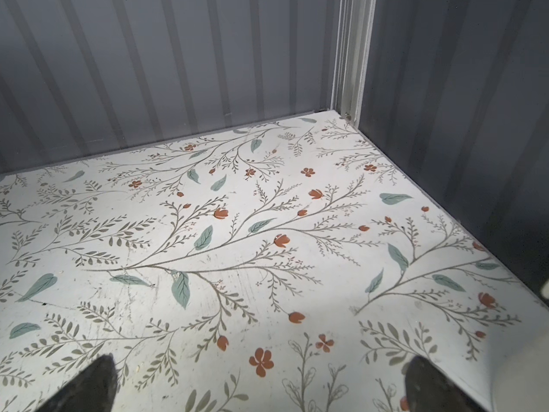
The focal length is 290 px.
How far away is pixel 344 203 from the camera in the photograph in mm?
321

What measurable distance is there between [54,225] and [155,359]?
8.08 inches

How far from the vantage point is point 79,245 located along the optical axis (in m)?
0.287

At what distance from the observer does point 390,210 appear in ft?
1.017

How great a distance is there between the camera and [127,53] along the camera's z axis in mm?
376

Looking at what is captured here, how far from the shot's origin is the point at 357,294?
0.784 ft

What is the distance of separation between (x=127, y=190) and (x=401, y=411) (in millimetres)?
338

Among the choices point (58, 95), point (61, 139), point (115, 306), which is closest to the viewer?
point (115, 306)

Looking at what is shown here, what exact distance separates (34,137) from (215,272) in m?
0.358

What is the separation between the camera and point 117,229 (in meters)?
0.301

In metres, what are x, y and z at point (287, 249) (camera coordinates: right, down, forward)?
(0.011, 0.038, 0.275)

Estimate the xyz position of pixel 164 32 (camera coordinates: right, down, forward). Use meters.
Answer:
(-0.144, -0.211, 0.374)

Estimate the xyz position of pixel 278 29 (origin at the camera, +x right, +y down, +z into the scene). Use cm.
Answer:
(0.5, -23.2, 40.8)

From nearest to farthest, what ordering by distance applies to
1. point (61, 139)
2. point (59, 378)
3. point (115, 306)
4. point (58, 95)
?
point (59, 378), point (115, 306), point (58, 95), point (61, 139)

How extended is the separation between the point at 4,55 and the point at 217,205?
31.4cm

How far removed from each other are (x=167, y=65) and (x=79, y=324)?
1.052 ft

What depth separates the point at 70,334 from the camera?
8.61 inches

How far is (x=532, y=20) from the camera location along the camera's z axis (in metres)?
0.232

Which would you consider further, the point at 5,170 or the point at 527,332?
the point at 5,170

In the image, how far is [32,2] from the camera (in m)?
0.320

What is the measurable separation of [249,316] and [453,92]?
0.294 meters

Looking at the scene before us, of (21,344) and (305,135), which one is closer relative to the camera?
(21,344)

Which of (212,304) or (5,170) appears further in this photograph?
(5,170)
